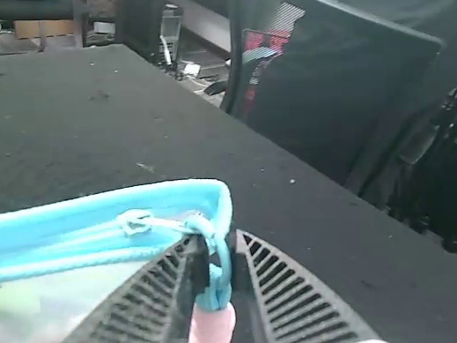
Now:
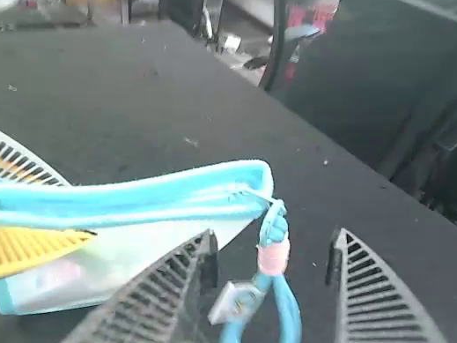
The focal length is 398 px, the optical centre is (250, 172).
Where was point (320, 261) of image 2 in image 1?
hidden
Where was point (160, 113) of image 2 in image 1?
[111, 137]
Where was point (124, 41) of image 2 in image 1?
[71, 64]
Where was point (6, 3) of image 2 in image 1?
out of view
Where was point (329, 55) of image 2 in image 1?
[288, 74]
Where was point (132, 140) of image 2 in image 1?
[79, 168]
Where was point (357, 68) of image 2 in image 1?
[316, 86]
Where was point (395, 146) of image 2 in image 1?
[360, 163]
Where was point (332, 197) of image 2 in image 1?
[300, 218]
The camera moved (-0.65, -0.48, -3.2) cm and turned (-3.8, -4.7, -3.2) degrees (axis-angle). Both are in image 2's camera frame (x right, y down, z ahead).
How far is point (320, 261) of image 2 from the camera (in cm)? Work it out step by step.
Same point in image 1: hidden, so can't triangulate
Estimated depth ≈ 39.1 cm
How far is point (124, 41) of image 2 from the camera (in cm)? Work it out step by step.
Same point in image 1: (71, 64)
Lens distortion: small
With the camera's turn undone = (71, 64) rotated by (3.8, 4.7, 3.2) degrees = (113, 30)
Disparity in x = 113 - 124 = -11 px
Pixels from centre = 113 - 250 = -137 px
Depth = (focal length × move right - pixels from centre × move ahead) / disparity = (398 × (-0.65) - (-137) × (-3.2)) / (-11) = (-258.7 - 438.4) / (-11) = -697.1 / (-11) = 63.4 cm
